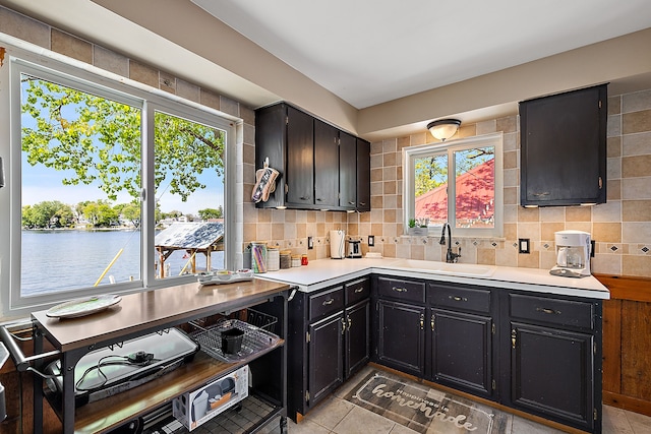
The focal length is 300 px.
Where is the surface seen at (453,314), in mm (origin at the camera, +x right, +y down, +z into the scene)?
(961, 735, 2268)

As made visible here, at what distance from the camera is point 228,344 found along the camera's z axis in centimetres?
167

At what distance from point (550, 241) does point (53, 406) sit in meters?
3.23

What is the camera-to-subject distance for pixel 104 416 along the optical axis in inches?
46.3

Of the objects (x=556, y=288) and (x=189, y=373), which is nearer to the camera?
(x=189, y=373)

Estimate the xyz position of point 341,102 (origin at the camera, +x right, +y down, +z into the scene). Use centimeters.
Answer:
(15, -113, 296)

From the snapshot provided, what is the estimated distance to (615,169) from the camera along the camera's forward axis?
2.23 metres

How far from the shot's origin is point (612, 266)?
2.24 meters

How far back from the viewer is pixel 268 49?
6.92 ft

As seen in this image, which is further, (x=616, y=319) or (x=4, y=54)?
(x=616, y=319)

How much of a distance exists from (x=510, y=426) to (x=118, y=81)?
3.24 metres

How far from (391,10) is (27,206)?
2.21 m

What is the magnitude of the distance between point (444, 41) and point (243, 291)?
2.08m

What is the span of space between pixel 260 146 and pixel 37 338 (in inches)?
70.3

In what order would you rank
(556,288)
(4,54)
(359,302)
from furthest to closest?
(359,302)
(556,288)
(4,54)

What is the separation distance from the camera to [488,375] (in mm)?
2139

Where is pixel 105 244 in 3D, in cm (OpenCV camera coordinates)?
(-130, 16, 178)

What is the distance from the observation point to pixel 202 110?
2236mm

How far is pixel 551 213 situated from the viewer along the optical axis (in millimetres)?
2461

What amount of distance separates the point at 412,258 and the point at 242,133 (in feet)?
6.78

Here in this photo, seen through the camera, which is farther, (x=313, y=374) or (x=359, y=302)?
(x=359, y=302)

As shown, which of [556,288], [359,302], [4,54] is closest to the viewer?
[4,54]

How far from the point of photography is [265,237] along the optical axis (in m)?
2.62
